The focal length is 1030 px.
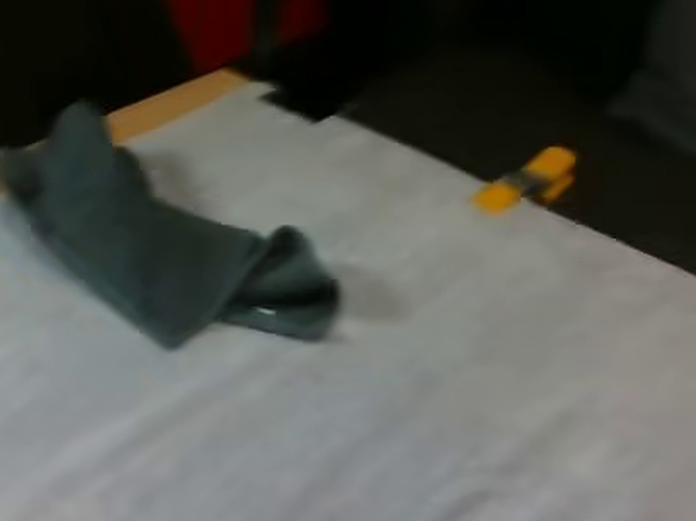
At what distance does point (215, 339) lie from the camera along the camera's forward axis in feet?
2.076

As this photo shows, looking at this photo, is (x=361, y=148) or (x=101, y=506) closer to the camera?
(x=101, y=506)

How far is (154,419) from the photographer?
0.579m

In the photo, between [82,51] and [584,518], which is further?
[82,51]

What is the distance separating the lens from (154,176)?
2.554 ft

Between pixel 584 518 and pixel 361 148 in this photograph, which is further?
pixel 361 148

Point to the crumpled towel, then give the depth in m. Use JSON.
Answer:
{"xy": [157, 254], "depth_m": 0.676}

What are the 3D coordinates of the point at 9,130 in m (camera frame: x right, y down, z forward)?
(-0.280, -0.108, 0.856)

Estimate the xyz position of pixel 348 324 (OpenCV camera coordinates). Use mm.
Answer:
(0, 40, 652)

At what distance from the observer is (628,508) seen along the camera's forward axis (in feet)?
1.802

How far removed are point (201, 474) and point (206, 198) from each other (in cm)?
25.4

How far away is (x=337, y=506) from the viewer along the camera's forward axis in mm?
539

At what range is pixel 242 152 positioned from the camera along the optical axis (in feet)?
2.608

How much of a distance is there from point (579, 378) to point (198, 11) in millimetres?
520

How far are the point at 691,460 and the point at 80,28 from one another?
588mm

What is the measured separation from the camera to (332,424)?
583 millimetres

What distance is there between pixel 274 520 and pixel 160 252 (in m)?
0.218

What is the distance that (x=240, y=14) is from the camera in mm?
988
